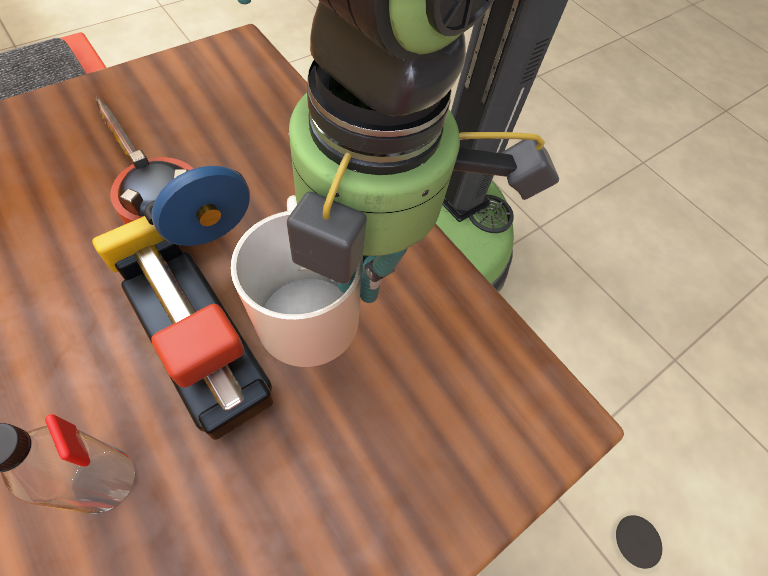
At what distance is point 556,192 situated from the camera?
177.2cm

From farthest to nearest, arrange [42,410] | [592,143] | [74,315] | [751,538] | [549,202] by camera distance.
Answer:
[592,143], [549,202], [751,538], [74,315], [42,410]

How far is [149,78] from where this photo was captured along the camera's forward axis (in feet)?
2.652

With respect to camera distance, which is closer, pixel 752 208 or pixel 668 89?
pixel 752 208

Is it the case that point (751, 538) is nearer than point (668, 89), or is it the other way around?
point (751, 538)

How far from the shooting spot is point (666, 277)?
162.7 centimetres

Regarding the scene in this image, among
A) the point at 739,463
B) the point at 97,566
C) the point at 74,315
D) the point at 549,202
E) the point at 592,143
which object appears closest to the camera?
the point at 97,566

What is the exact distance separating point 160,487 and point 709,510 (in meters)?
1.392

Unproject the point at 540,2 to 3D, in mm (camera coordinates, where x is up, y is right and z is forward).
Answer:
(507, 278, 843)

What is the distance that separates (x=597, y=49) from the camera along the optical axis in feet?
7.365

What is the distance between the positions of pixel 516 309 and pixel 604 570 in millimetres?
725

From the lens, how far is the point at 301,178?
0.227m

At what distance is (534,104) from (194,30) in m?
1.487

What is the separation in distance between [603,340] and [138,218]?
135.6 centimetres

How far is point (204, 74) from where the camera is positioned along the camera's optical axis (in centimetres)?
82.6

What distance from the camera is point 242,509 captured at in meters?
0.503

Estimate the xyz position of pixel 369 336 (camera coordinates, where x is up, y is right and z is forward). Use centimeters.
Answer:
(-6.3, -1.9, 61.3)

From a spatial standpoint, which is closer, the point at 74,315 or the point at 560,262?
the point at 74,315

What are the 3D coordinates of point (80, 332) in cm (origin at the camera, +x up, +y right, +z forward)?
(-5.4, -37.1, 58.0)

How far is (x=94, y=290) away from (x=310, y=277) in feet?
1.176

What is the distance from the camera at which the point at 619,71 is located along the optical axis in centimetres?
217.6

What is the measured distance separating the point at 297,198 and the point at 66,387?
465 mm

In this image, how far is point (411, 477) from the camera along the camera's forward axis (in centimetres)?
53.4
